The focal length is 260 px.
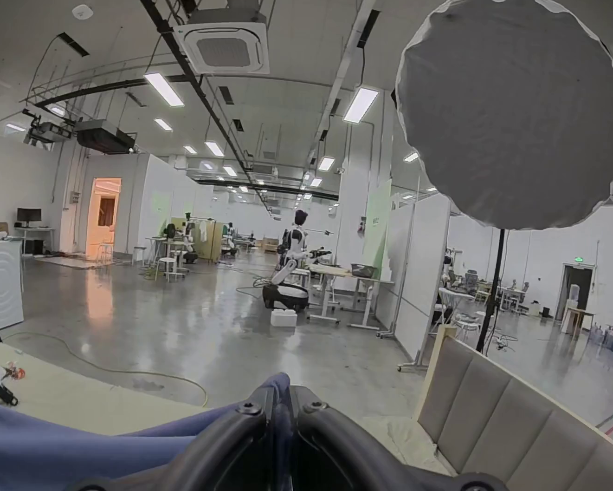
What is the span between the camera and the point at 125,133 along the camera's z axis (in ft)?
18.34

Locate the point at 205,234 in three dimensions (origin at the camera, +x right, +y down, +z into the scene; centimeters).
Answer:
(-260.8, -31.6, 653.8)

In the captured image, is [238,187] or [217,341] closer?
[217,341]

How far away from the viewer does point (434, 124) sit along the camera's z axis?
2.416ft

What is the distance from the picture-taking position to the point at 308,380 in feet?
6.25

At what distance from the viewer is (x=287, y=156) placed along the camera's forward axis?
8.09 m

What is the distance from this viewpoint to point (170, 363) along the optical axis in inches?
69.32

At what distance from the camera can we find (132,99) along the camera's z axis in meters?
5.28

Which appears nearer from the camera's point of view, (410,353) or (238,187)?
(410,353)

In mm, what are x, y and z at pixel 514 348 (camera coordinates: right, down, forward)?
(3509, 1566, 3268)

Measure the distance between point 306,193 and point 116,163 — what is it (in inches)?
208.79

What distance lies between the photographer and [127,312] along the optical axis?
8.631 ft

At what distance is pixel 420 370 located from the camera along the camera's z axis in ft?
7.37

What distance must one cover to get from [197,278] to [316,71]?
510.7cm

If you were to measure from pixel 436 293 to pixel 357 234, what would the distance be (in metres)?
3.50

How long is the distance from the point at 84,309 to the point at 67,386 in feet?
8.43

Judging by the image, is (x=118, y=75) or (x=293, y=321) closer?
(x=293, y=321)

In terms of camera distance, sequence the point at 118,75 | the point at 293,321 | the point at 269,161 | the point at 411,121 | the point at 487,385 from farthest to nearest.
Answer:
the point at 269,161, the point at 118,75, the point at 293,321, the point at 411,121, the point at 487,385

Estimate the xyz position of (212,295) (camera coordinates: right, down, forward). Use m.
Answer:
(-1.543, 0.801, 4.097)

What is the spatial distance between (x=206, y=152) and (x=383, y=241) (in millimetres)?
6185

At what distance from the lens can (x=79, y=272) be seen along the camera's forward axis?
397.0 cm

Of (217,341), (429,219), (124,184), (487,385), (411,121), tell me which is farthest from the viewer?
(124,184)

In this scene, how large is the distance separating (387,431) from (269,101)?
23.426 ft
